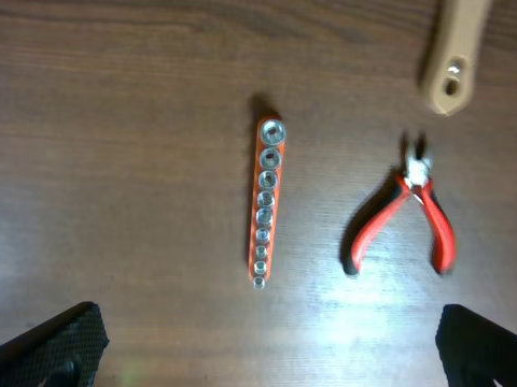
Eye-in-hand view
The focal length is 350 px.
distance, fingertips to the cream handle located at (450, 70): 19 cm
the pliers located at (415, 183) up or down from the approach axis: down
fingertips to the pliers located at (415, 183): 18 cm
